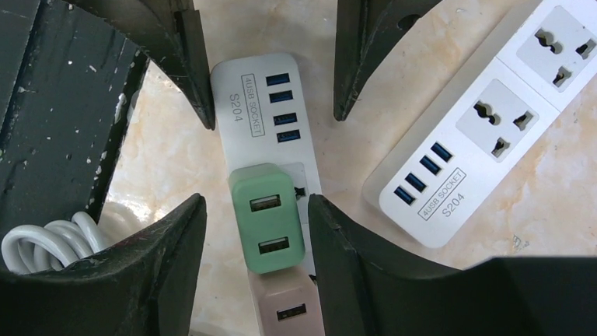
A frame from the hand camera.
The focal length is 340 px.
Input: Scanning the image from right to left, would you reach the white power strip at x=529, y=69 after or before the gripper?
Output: before
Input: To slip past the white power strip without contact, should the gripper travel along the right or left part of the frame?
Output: left
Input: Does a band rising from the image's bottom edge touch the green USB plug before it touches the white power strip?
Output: yes
